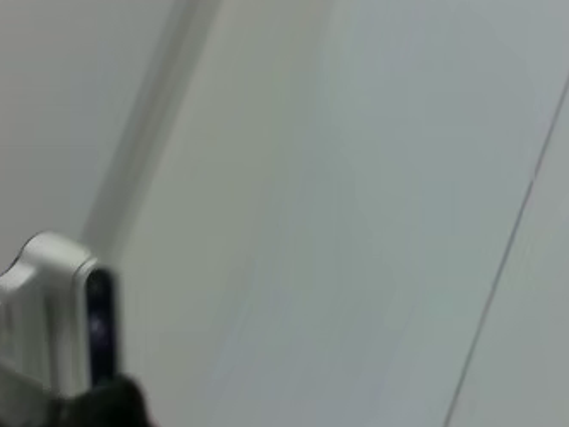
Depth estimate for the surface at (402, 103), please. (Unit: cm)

87.5

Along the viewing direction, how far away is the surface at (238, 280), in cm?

100.2

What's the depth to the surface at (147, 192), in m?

1.260

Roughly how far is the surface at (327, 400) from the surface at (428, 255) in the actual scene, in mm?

145

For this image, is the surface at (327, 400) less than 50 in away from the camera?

Yes.

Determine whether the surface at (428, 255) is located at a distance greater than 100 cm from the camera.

No.

